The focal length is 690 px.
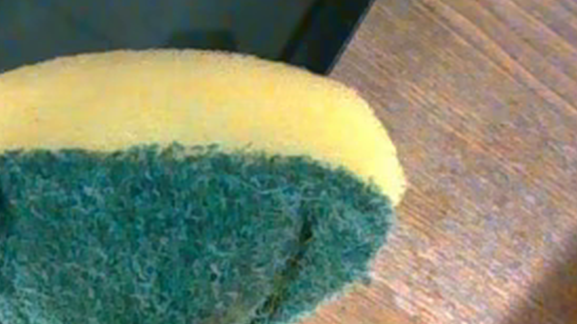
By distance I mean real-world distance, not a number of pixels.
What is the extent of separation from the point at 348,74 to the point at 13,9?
0.106m

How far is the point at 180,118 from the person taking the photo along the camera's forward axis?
0.223ft

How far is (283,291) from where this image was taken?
82mm

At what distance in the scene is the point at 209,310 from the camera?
0.244 ft

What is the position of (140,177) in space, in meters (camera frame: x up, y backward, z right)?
(-0.002, -0.066, -0.015)

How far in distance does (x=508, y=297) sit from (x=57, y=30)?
168mm

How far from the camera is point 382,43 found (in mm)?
222

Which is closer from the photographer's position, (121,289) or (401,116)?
(121,289)

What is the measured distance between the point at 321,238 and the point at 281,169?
12 mm

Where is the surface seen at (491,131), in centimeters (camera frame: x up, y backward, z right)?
(0.9, -23.1, 6.1)

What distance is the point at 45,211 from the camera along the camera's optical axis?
0.221 ft

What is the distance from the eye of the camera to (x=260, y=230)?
0.073 meters

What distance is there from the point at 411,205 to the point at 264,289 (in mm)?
157

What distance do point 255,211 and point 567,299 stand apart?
0.649 ft

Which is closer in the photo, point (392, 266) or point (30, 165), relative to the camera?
point (30, 165)

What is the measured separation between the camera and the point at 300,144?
0.233 ft

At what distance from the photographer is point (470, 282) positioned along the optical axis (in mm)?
237

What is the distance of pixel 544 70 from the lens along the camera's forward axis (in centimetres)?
23.0

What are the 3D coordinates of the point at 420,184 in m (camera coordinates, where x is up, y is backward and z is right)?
(-0.007, -0.230, 0.040)
